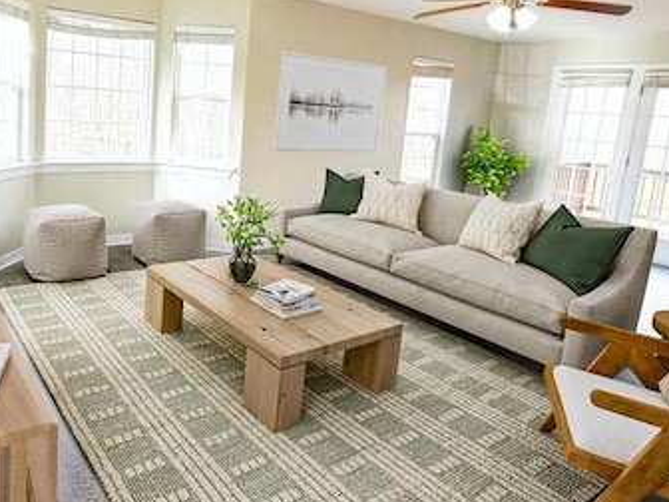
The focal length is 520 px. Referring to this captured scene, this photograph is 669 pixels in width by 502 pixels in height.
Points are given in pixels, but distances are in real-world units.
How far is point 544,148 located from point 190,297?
552cm

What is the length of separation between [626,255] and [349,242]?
5.26 ft

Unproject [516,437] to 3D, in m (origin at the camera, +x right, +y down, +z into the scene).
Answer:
(0.74, 0.78, 2.65)

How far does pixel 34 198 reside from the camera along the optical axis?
154 inches

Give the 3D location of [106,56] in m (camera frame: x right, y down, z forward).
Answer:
(-1.98, -1.69, 4.03)

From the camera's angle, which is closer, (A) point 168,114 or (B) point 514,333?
(B) point 514,333

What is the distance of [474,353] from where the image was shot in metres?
3.44

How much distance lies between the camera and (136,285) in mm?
3584

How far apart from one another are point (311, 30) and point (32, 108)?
8.69 feet

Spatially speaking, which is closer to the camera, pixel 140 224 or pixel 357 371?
pixel 357 371

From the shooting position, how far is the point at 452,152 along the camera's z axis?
22.8 feet

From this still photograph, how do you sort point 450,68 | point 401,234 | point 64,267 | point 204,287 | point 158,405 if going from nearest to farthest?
1. point 158,405
2. point 204,287
3. point 64,267
4. point 401,234
5. point 450,68

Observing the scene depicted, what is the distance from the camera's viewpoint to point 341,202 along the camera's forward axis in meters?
4.54

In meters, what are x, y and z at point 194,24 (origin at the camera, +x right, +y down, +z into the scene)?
(-1.25, -2.03, 4.27)

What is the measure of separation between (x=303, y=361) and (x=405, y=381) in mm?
825

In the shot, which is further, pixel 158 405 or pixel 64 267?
pixel 64 267

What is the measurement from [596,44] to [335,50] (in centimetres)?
313

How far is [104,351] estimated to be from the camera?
266 centimetres

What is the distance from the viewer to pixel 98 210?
436cm

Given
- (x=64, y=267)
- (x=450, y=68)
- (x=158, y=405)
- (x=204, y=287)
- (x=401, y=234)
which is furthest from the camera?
(x=450, y=68)

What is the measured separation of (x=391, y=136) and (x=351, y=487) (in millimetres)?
4461

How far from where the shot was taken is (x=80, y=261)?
3471 mm

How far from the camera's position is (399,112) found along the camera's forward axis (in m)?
5.99
